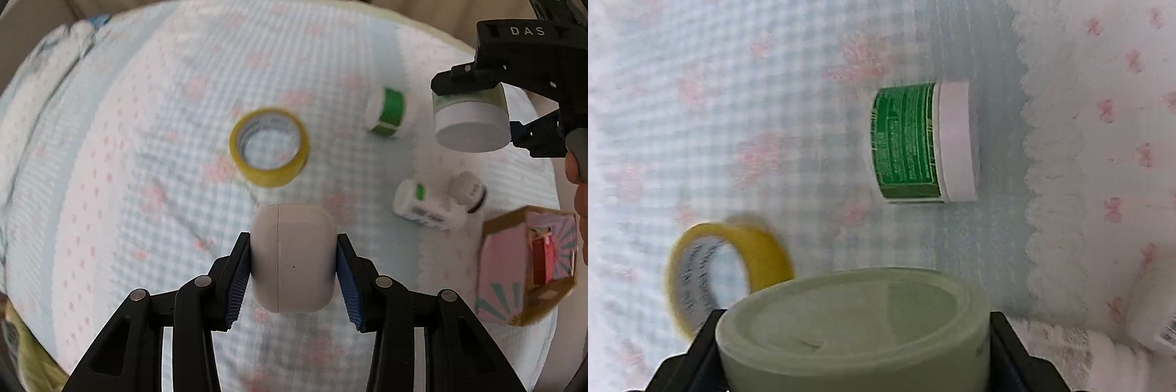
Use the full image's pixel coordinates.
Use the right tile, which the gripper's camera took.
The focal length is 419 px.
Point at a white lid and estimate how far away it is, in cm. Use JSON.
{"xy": [958, 140], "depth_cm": 19.8}
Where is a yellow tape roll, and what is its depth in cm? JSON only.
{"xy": [729, 275], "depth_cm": 31.9}
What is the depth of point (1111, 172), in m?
0.215
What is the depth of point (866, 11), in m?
0.292
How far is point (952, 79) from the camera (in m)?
0.261
